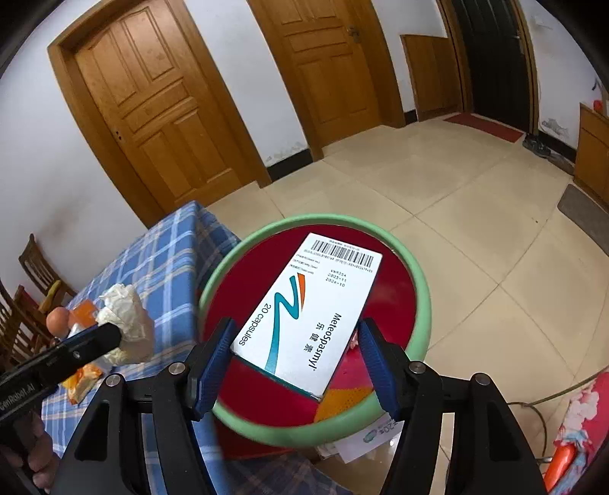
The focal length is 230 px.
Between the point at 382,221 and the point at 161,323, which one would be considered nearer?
the point at 161,323

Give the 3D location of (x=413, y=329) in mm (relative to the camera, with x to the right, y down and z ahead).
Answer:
(80, 48, 147)

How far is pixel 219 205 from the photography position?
1.723m

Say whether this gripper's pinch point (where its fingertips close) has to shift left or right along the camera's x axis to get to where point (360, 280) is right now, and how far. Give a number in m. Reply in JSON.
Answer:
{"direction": "right", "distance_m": 0.031}

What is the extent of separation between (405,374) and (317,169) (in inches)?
65.04

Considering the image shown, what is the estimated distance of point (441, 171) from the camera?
113.7 centimetres

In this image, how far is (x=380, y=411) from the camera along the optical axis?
119mm

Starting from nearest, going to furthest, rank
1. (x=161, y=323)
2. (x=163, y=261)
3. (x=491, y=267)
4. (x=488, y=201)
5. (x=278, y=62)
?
1. (x=161, y=323)
2. (x=163, y=261)
3. (x=491, y=267)
4. (x=488, y=201)
5. (x=278, y=62)

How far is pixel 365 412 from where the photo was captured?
119 millimetres

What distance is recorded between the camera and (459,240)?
0.796 metres

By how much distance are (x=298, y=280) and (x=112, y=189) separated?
1736mm

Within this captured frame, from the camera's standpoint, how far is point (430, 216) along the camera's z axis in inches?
36.78

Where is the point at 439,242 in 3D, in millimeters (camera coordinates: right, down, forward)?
(565, -72, 827)

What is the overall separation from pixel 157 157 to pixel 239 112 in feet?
2.337

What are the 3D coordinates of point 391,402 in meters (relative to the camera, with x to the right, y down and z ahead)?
(0.032, 0.049, 0.066)

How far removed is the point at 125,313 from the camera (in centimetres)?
12.4

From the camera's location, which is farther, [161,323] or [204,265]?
[204,265]

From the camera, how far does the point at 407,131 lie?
5.332 ft

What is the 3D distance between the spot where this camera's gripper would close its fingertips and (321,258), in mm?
39

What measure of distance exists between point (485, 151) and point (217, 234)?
177.4 centimetres

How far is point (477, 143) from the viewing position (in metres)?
1.226

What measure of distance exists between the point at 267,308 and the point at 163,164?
1.835m

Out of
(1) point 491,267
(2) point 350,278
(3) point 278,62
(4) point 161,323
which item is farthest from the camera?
(3) point 278,62

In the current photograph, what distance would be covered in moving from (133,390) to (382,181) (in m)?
1.393

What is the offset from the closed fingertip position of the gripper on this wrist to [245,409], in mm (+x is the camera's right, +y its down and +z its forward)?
(-44, 80, 25)

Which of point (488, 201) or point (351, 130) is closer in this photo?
point (488, 201)

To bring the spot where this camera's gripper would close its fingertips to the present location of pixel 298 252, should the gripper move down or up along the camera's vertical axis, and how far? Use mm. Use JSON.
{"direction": "up", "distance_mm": 41}
